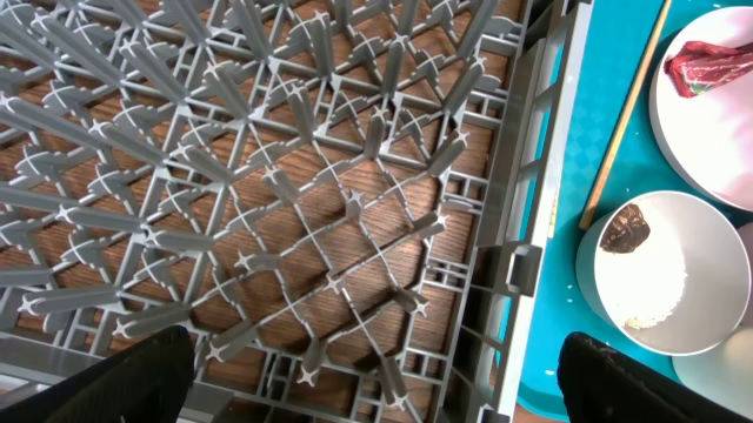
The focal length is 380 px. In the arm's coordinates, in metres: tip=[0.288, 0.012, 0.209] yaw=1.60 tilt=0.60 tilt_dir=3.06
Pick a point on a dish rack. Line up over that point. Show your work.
Dish rack: pixel (55, 35)
Spot straight below the gripper: (354, 292)
Gap right in the image: about -0.188 m
Gap up in the image: about 0.157 m
Image right, in the arm's axes = (cos(yaw), sin(yaw)) = (cos(1.60), sin(1.60)) = (-0.029, 1.000)
Image up, in the arm's axes = (-sin(yaw), cos(yaw)) = (-1.000, -0.029)
Move = gap right * image right + gap up * image up = -0.188 * (-0.029, 1.000) + 0.157 * (-1.000, -0.029) = (-0.152, -0.193) m
Target = tip + move = (0.288, 0.012) + (-0.152, -0.193) = (0.136, -0.181) m
Length of the move = sqrt((-0.152)^2 + (-0.193)^2) = 0.246 m
Lined up before moving (within 0.02 m)? 0.246 >= 0.02, so no
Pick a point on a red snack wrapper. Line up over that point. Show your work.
Red snack wrapper: pixel (707, 65)
Spot straight below the gripper: (354, 292)
Gap right in the image: about 0.304 m
Gap up in the image: about 0.199 m
Image right, in the arm's axes = (cos(yaw), sin(yaw)) = (cos(1.60), sin(1.60)) = (-0.029, 1.000)
Image up, in the arm's axes = (-sin(yaw), cos(yaw)) = (-1.000, -0.029)
Move = gap right * image right + gap up * image up = 0.304 * (-0.029, 1.000) + 0.199 * (-1.000, -0.029) = (-0.208, 0.298) m
Target = tip + move = (0.288, 0.012) + (-0.208, 0.298) = (0.080, 0.310) m
Length of the move = sqrt((-0.208)^2 + 0.298^2) = 0.363 m
Lined up before moving (within 0.02 m)? 0.363 >= 0.02, so no
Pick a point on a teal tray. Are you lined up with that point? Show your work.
Teal tray: pixel (641, 175)
Spot straight below the gripper: (354, 292)
Gap right in the image: about 0.250 m
Gap up in the image: about 0.103 m
Image right, in the arm's axes = (cos(yaw), sin(yaw)) = (cos(1.60), sin(1.60)) = (-0.029, 1.000)
Image up, in the arm's axes = (-sin(yaw), cos(yaw)) = (-1.000, -0.029)
Move = gap right * image right + gap up * image up = 0.250 * (-0.029, 1.000) + 0.103 * (-1.000, -0.029) = (-0.110, 0.247) m
Target = tip + move = (0.288, 0.012) + (-0.110, 0.247) = (0.178, 0.259) m
Length of the move = sqrt((-0.110)^2 + 0.247^2) = 0.270 m
Lined up (within 0.02 m)? 0.270 >= 0.02, so no
